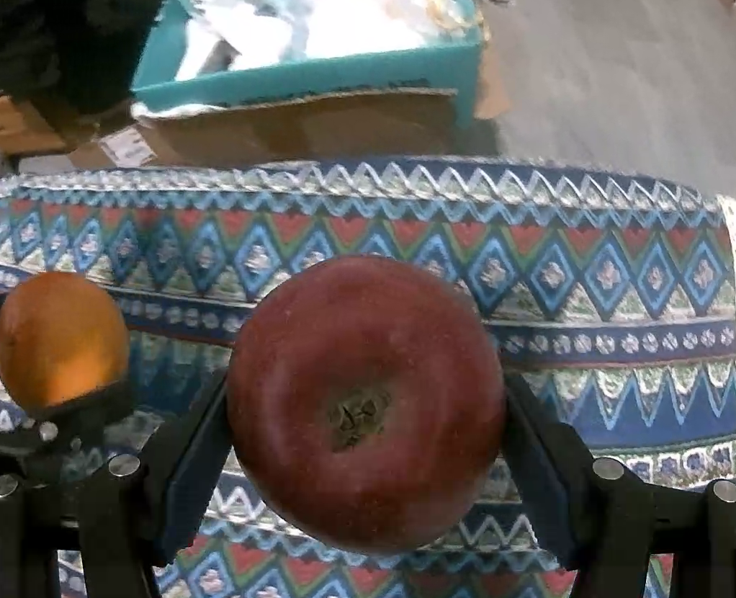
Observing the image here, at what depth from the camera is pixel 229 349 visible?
10.50 inches

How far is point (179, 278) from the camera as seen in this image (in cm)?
27.8

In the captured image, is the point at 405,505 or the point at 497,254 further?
the point at 497,254

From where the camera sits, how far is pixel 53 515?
0.064m

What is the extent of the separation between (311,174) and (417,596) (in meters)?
0.261

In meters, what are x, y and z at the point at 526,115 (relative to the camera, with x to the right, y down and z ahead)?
(0.300, -0.341, 0.752)

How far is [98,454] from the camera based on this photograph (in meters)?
0.247

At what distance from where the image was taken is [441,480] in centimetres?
8.6

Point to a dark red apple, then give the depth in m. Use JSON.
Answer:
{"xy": [366, 402], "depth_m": 0.088}

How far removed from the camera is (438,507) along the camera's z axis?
0.087 m

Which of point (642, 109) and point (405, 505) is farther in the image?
point (642, 109)

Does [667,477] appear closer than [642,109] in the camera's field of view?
Yes

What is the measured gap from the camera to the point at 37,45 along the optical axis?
1.321ft

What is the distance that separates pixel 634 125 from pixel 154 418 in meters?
0.920

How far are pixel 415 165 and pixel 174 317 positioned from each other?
0.184 meters

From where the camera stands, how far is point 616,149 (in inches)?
28.04

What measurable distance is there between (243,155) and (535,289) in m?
0.372

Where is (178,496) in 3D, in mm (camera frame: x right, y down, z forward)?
(-37, 39, 76)
